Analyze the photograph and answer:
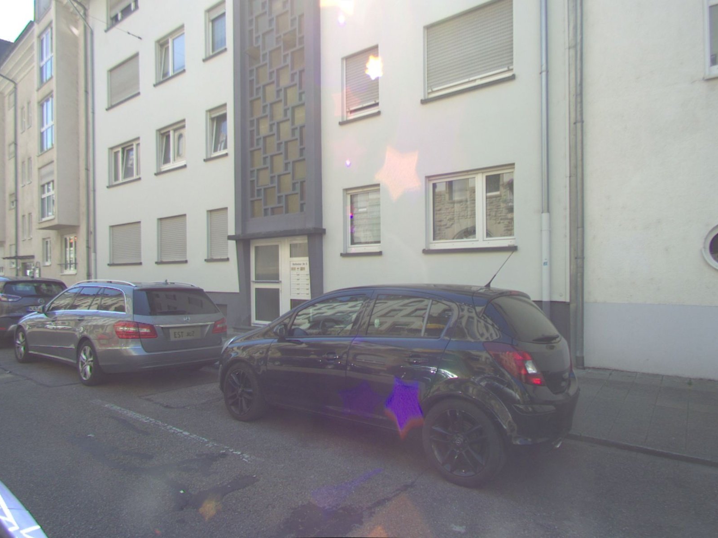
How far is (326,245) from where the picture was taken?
992 centimetres

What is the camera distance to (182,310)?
21.0 ft

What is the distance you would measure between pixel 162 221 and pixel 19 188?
50.7ft

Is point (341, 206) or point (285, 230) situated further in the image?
point (285, 230)

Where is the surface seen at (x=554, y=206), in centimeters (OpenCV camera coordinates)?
(308, -96, 711)

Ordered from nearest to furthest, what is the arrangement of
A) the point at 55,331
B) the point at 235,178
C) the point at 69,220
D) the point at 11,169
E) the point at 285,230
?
1. the point at 55,331
2. the point at 285,230
3. the point at 235,178
4. the point at 69,220
5. the point at 11,169

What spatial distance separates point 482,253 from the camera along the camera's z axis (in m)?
7.83

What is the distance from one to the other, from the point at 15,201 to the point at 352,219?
2360cm

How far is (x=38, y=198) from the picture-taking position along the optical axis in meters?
18.9

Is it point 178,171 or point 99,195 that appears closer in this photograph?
point 178,171

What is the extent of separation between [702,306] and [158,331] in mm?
7300

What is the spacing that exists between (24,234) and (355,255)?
22420 millimetres

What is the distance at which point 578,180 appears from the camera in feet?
22.6

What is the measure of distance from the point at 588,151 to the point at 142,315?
683cm

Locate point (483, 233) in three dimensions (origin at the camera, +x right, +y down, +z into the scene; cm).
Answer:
(220, -60, 793)

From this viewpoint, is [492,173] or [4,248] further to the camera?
[4,248]

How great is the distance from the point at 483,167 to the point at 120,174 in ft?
49.9

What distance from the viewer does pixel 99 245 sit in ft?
54.6

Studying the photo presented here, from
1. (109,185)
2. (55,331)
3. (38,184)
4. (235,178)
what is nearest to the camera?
(55,331)

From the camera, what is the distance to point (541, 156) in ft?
23.7

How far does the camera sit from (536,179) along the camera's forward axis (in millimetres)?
7259

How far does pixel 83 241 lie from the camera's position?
17700 millimetres

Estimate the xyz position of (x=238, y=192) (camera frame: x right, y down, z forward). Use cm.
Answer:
(-309, -192, 1140)
